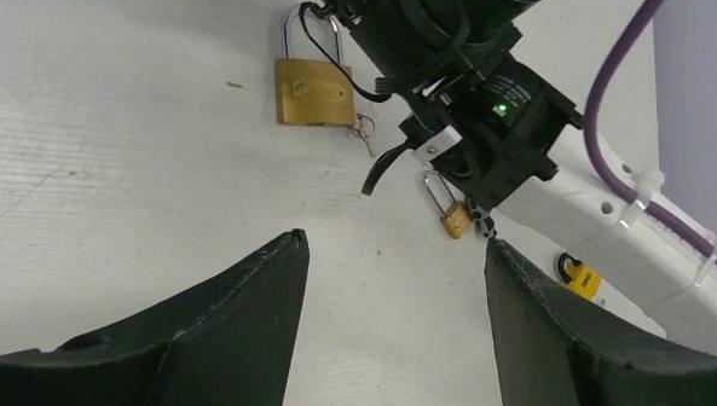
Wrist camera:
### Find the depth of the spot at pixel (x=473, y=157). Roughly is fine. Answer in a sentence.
The spot at pixel (x=473, y=157) sits 0.29 m from the camera.

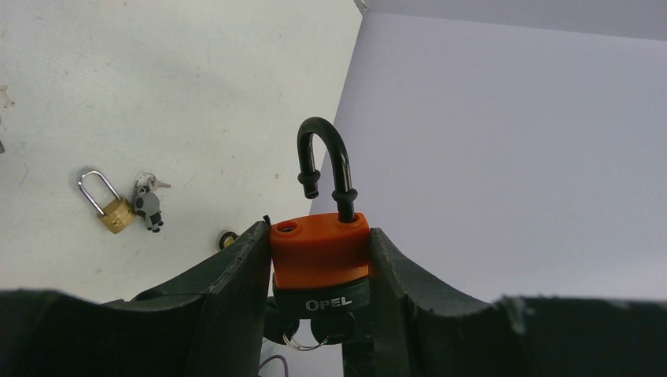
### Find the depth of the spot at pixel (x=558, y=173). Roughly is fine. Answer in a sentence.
The spot at pixel (x=558, y=173) sits 0.67 m from the camera.

